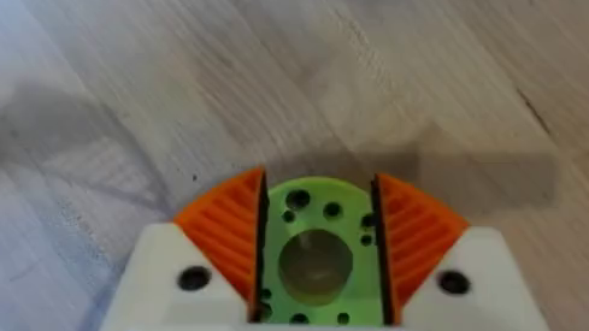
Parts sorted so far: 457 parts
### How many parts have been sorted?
457 parts have been sorted so far.

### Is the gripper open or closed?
The gripper is closed around a green object.

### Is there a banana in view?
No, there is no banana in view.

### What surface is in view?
A light wooden surface

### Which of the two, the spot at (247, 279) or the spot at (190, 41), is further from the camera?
spot at (190, 41)

